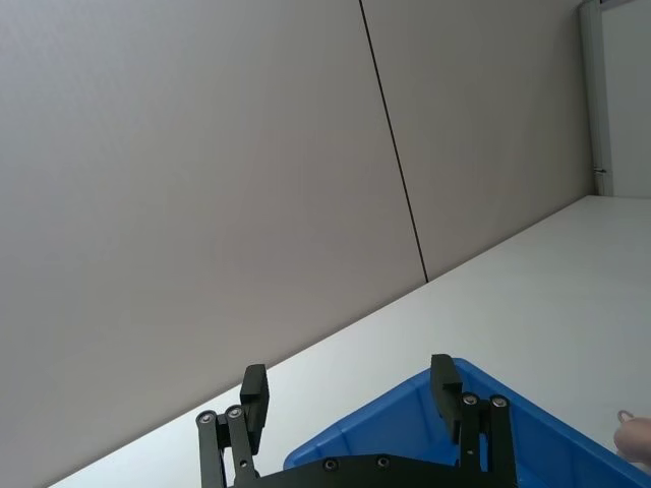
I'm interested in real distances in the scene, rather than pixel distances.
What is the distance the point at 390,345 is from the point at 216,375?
0.23 m

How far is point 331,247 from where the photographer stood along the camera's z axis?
0.58m

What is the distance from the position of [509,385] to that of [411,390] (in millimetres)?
134

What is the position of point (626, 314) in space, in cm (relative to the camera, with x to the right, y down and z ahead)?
(33.4, 8.6, 44.3)

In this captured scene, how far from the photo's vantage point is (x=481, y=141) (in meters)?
0.66

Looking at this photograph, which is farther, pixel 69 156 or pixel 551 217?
pixel 551 217

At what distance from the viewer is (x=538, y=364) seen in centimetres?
41.4

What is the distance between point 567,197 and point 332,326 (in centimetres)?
52.7

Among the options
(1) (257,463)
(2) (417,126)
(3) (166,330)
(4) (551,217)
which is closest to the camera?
(1) (257,463)

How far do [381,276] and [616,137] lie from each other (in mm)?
490

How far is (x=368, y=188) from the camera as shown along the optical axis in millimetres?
589

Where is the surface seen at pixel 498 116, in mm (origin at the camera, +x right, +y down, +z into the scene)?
(286, -202, 664)

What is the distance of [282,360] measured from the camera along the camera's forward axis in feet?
1.85

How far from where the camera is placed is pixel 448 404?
153 mm

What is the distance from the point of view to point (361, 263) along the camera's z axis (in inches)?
23.72

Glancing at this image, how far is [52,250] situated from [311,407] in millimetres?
329

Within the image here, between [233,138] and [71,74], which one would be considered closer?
[71,74]

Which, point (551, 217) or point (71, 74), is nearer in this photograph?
point (71, 74)

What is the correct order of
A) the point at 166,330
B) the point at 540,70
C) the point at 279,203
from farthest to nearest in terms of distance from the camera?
the point at 540,70 > the point at 279,203 > the point at 166,330

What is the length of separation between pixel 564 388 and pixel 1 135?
60.0 cm

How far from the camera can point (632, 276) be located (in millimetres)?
506

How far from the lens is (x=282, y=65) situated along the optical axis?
1.671 feet

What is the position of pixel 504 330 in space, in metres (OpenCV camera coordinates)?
(0.214, 0.113, 0.483)
